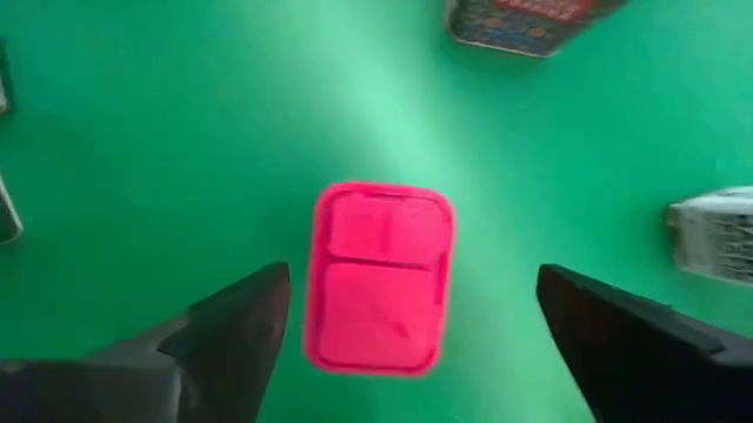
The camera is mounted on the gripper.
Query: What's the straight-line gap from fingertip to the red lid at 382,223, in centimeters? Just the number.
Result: 2.0
